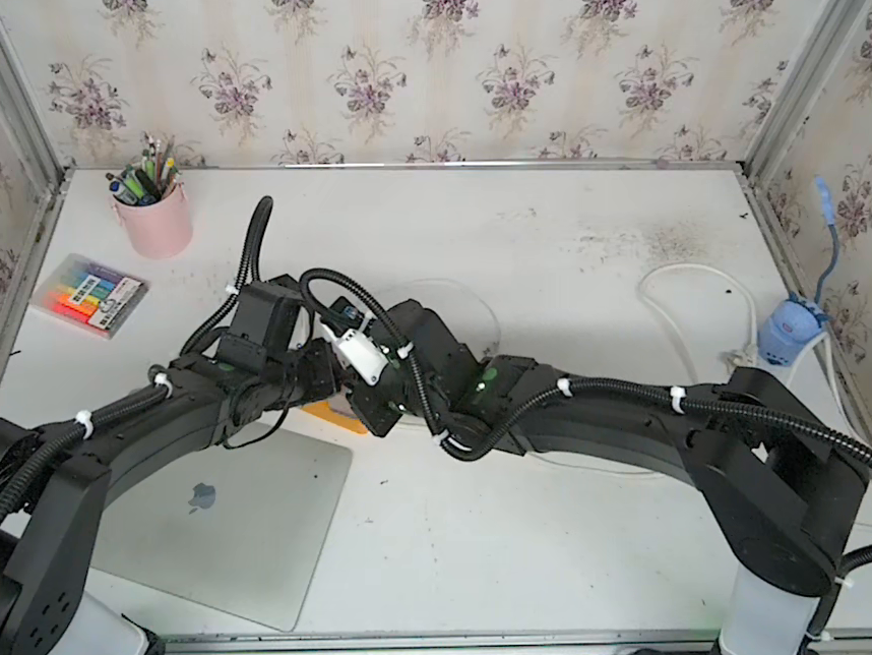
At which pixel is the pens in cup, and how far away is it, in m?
(143, 185), 1.025 m
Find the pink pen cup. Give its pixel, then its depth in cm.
(164, 230), 106.2 cm
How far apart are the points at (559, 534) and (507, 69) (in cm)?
66.6
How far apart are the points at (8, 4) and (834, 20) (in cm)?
114.4
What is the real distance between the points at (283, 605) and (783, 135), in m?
1.008
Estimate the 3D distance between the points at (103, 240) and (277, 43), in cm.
39.1
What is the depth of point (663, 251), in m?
1.117
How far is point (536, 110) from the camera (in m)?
1.194
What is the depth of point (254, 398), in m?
0.680
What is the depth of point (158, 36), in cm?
107.3
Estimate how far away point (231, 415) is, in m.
0.656
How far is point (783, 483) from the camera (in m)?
0.474
